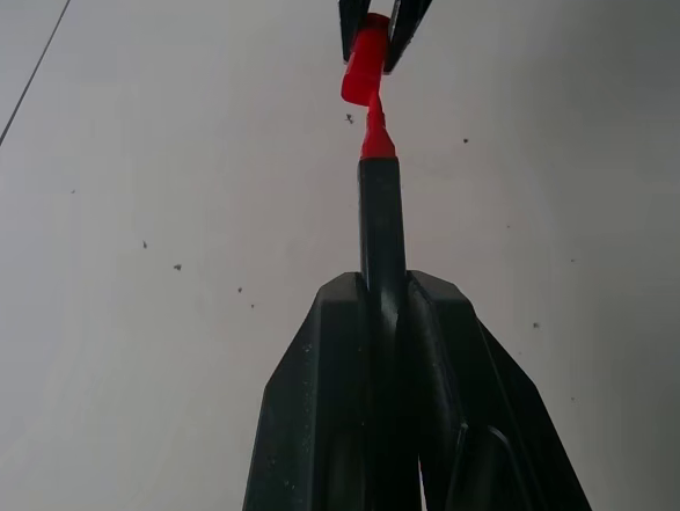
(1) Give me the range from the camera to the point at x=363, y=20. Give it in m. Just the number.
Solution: 0.116
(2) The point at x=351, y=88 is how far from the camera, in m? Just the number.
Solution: 0.117
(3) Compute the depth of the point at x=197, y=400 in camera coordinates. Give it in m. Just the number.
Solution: 0.137
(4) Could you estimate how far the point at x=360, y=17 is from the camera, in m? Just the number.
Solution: 0.115
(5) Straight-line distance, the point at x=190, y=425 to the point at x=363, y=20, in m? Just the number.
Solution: 0.122
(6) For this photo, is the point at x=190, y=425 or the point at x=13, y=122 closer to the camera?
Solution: point at x=190, y=425
